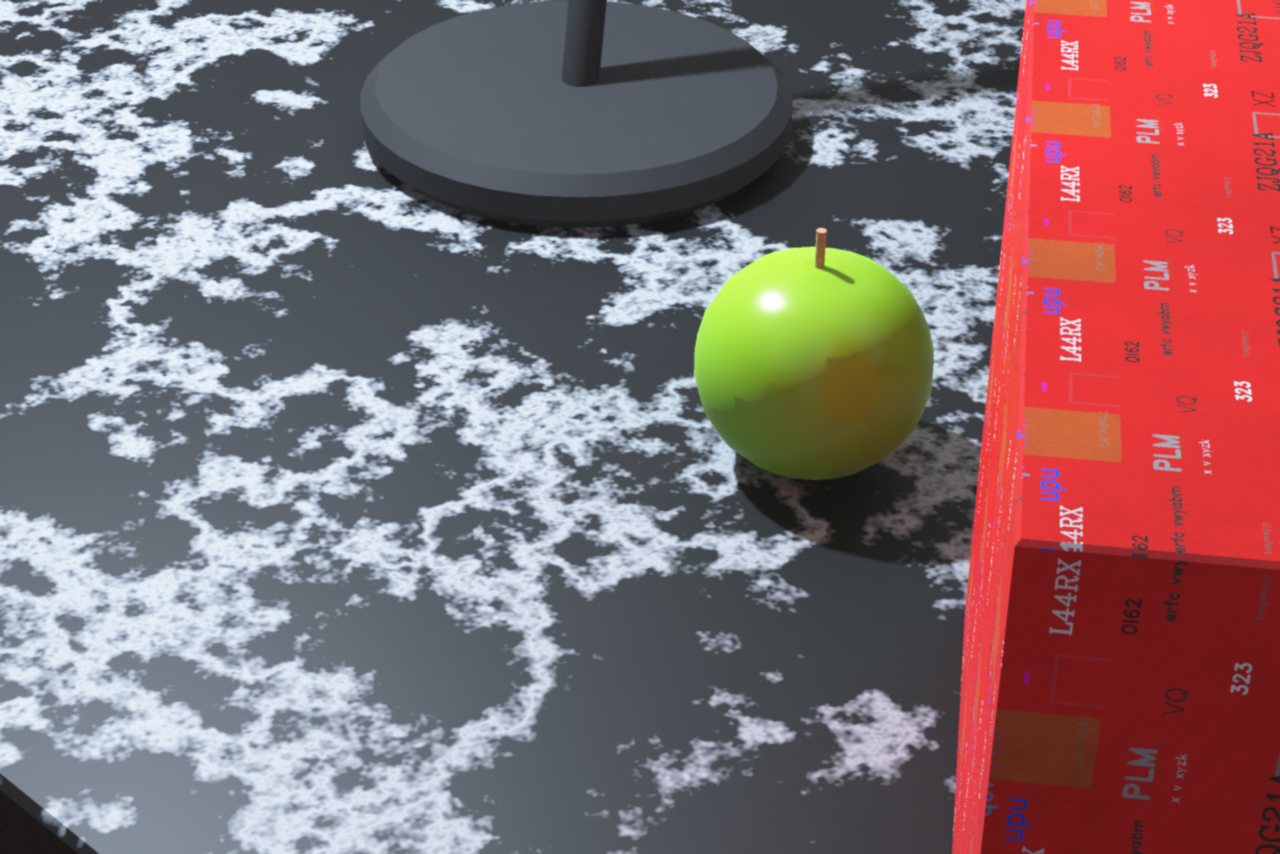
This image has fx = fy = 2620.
[request] Am I right that the point at (x=1268, y=55) is closer to the camera than the point at (x=733, y=366), or not? (yes/no)
[reply] yes
[request] Range to the point at (x=826, y=113)?
[reply] 33.5 inches
[request] Estimate the distance from the camera to the point at (x=895, y=436).
[reply] 25.7 inches
[request] how far away is the point at (x=789, y=666) from the camera in this shot
[reply] 23.9 inches
